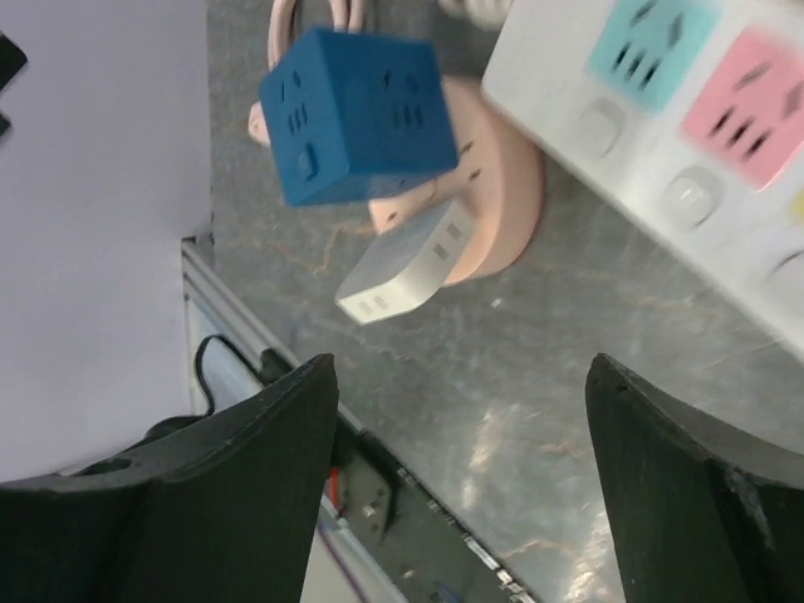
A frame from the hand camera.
- Which side edge, right or left, could the pink socket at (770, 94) reach only after the longer sideways trip?
- Left.
- Suppose a fan blew on the pink socket from the side that faces away from the centre of the picture. Which way would it get pushed, right or left?
- Left.
